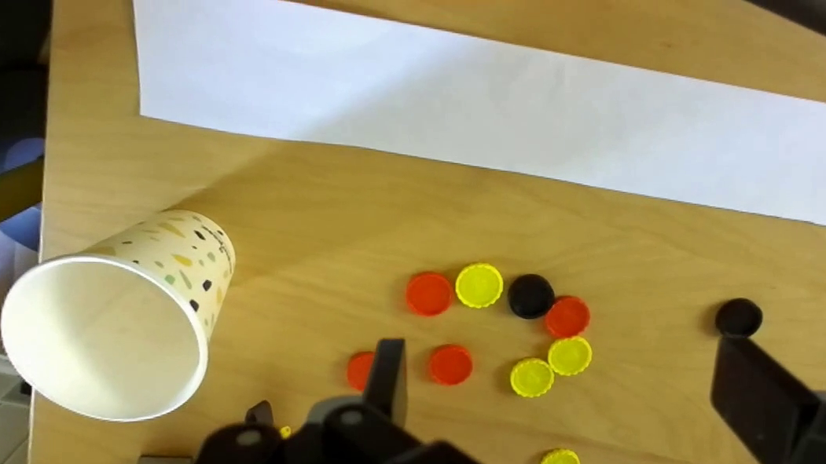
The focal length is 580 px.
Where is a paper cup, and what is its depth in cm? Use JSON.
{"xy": [111, 308], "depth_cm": 31.9}
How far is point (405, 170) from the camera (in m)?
0.357
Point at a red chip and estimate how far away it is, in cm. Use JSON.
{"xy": [568, 316], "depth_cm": 40.8}
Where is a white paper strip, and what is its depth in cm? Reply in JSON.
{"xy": [261, 67], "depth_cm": 32.6}
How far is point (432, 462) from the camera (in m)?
0.094
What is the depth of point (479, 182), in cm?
36.4
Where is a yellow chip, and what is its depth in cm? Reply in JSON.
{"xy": [568, 358], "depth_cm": 42.4}
